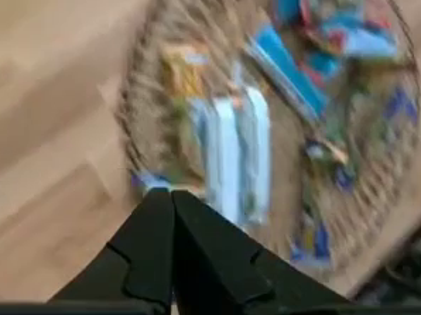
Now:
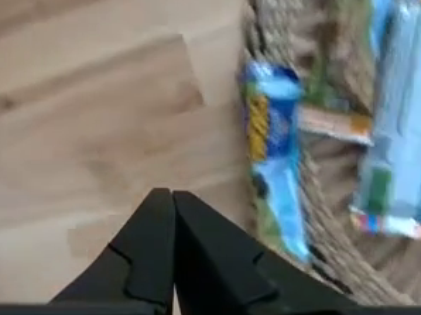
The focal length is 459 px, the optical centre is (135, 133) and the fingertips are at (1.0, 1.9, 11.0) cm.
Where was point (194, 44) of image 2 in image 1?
[98, 165]
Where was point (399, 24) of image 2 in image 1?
[207, 125]
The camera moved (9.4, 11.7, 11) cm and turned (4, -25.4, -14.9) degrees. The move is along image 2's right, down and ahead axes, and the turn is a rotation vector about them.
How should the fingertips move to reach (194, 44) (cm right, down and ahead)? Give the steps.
In image 1: (98, 165)
Lens distortion: small
With the camera's turn undone = (98, 165) rotated by (-4, 25.4, 14.9) degrees = (295, 217)
Disparity in y = 217 - 44 = 173 px
Pixels from centre = 217 - 133 = 84 px
Depth = (focal length · move down - pixels from centre · move ahead) / disparity = (459 · 11.7 - 84 · 11) / 173 = (5370.3 - 924) / 173 = 4446.3 / 173 = 25.7 cm
Right of the camera = (x - centre x) · depth / focal length = (194 - 135) · 25.7 / 459 = 3.3 cm
Down from the camera = (y - centre y) · depth / focal length = (44 - 133) · 25.7 / 459 = -5.0 cm
Offset = (right, down, depth) - fingertips = (3.3, -5.0, 25.7) - (1.0, 1.9, 11.0) = (2.3, -6.9, 14.7) cm
Is that point where the fingertips would close? no
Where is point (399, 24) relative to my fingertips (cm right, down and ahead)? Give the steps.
In image 1: (207, 125)
Lens distortion: small
With the camera's turn undone = (207, 125) rotated by (-4, 25.4, 14.9) degrees = (441, 212)
Disparity in y = 212 - 24 = 188 px
Pixels from centre = 212 - 133 = 79 px
Depth = (focal length · move down - pixels from centre · move ahead) / disparity = (459 · 11.7 - 79 · 11) / 188 = (5370.3 - 869) / 188 = 4501.3 / 188 = 23.9 cm
Right of the camera ≈ 13.9 cm
Down from the camera ≈ -5.7 cm
Offset = (right, down, depth) - fingertips = (13.9, -5.7, 23.9) - (1.0, 1.9, 11.0) = (12.9, -7.6, 12.9) cm
Is that point where the fingertips would close? no
